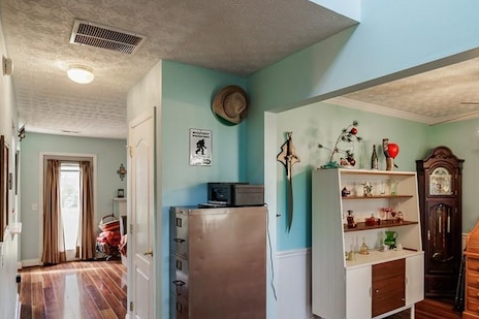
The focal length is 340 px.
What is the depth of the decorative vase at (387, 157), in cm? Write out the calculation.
Edge pixels: (384, 138), (391, 171)
True span ≈ 39.2 cm
Span in pixels = sqrt((391 - 384)^2 + (171 - 138)^2) = 34 px
Depth = focal length * true span / span in pixels = 340 * 39.2 / 34 = 392.0 cm
